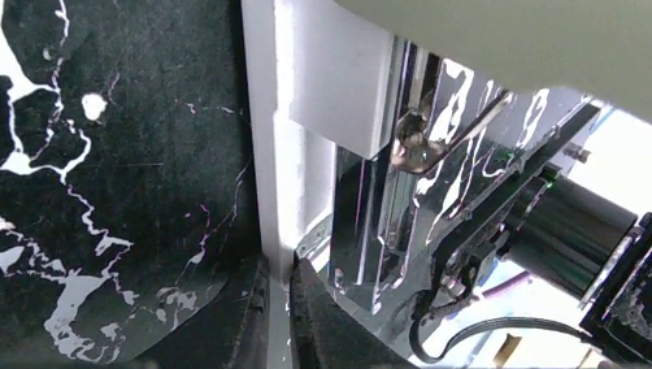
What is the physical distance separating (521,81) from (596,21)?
1.3cm

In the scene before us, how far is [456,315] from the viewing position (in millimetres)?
404

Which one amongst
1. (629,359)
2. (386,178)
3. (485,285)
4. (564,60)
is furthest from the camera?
(485,285)

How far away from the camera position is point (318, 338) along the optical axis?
0.287 ft

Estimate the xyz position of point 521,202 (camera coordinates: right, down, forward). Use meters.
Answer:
(0.116, 0.011, 0.343)

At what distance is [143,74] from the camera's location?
8.9 centimetres

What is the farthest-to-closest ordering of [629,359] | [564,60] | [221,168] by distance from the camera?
1. [629,359]
2. [221,168]
3. [564,60]

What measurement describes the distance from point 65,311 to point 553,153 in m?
0.323

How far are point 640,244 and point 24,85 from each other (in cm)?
32.8

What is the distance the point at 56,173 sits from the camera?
8.5 centimetres

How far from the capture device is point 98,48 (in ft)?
0.264

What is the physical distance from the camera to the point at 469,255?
1.068 ft

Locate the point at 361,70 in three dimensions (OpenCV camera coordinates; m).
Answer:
(0.006, -0.019, 0.097)

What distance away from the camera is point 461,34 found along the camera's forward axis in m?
0.078

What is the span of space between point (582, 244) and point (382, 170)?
0.208 m

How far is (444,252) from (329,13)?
8.68 inches

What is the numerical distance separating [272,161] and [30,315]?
0.182 feet

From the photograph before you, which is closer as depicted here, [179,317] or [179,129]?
[179,129]

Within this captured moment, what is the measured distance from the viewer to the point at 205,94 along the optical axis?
10.3cm

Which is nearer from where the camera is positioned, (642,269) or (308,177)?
(308,177)

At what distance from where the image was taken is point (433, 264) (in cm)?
29.8

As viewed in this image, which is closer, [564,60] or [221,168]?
[564,60]

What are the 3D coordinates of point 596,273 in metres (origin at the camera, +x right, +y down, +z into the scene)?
(0.152, 0.050, 0.325)
